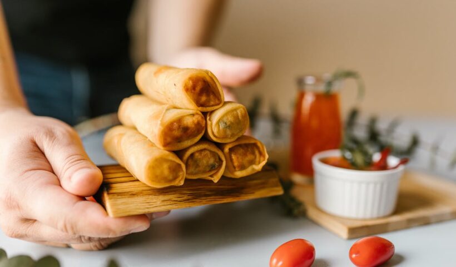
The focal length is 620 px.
Query: I want to know how far the wooden tray @ (x=178, y=197) is from the camera.
Result: 443 millimetres
Query: What's the range from the camera to the glass jar with handle @ (x=313, y=123)?
Result: 607 millimetres
Query: How far would I have to move to get from the white ceramic ramekin @ (x=355, y=188) to the glass jar with handle @ (x=313, y=123) in a straight line?
Result: 114 millimetres
Query: Guess how far the white ceramic ramekin @ (x=355, y=188) is from the lens.
Result: 510 millimetres
Query: Estimate the camera's range to the fried spring roll @ (x=181, y=86).
Result: 429 millimetres
Query: How much distance separates the camera from point (x=416, y=180)?
Result: 610 millimetres
Query: Check whether the distance from the camera to the small green herb garnish @ (x=343, y=77) is below 1000 millimetres.
Result: yes
Query: How far does point (x=141, y=195) lie from the point of view of this shot?
Result: 434 millimetres
